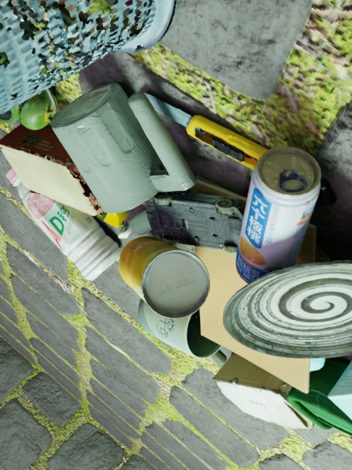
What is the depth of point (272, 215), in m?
0.513
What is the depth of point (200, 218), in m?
0.622
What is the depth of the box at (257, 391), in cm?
87.8
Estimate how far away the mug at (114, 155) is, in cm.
63.3
